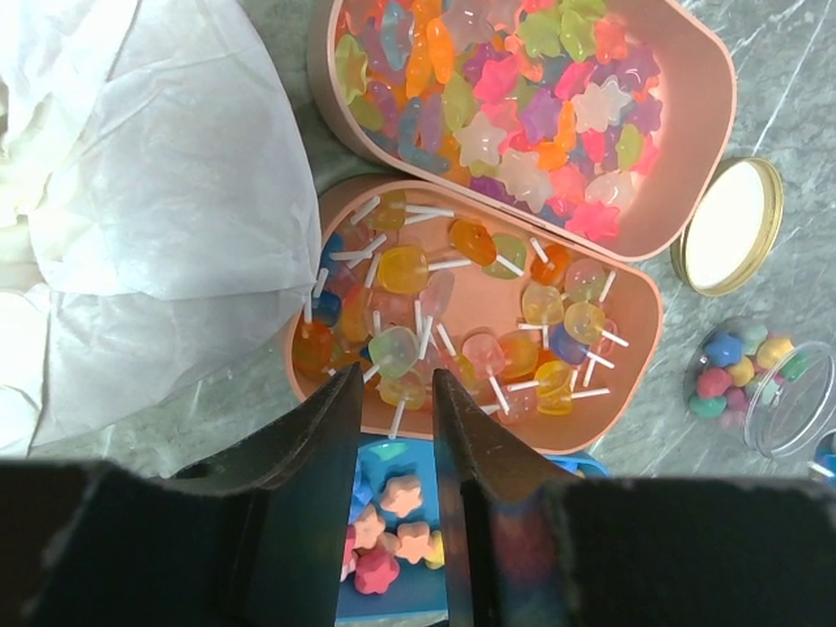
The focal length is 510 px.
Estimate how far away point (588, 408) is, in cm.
28.5
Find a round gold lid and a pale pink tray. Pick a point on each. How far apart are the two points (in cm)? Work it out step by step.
Round gold lid: at (721, 248), depth ≈ 32.7 cm
Pale pink tray: at (698, 88), depth ≈ 24.0 cm
Difference across the image ≈ 9.0 cm
Depth difference = 32.7 − 24.0 = 8.7 cm
Straight-line distance = √(difference across the image² + depth difference²) = √(9.0² + 8.7²) = 12.5 cm
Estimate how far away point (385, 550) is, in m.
0.265
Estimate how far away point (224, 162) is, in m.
0.091
